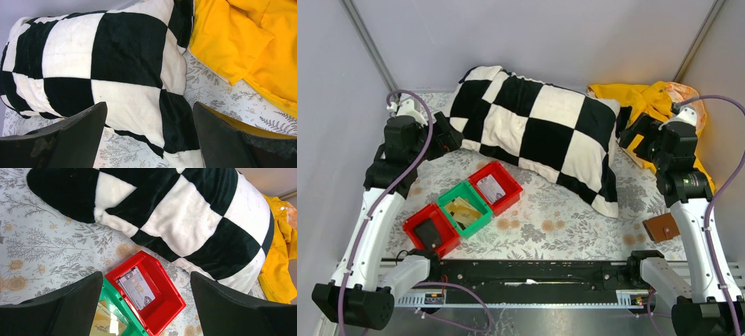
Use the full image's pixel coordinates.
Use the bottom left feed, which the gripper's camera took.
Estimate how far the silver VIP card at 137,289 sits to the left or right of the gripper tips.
Approximately 3.0 centimetres left.

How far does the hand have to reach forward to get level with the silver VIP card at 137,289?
Something like 10.2 centimetres.

